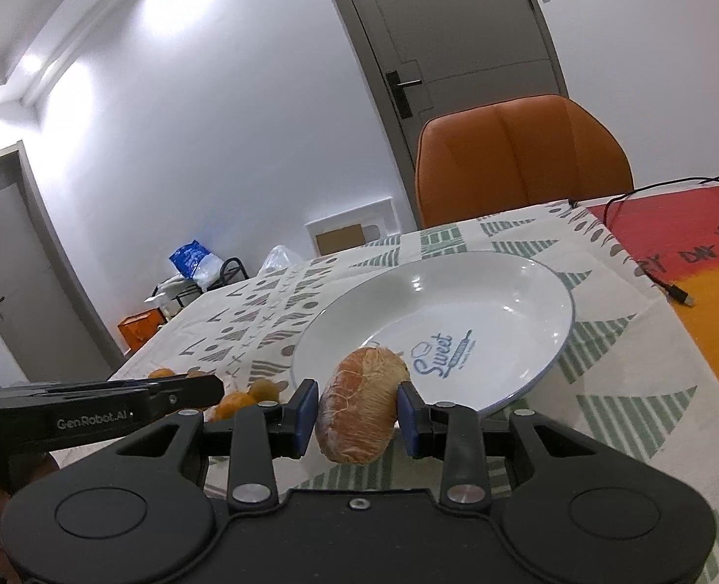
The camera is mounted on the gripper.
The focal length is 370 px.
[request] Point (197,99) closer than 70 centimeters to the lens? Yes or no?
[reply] No.
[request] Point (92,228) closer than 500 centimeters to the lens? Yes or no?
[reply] Yes.
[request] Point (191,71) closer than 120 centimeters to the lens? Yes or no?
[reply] No.
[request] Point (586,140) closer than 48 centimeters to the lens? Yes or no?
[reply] No.
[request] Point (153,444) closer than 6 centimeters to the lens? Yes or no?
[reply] No.
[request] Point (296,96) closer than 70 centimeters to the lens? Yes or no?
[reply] No.
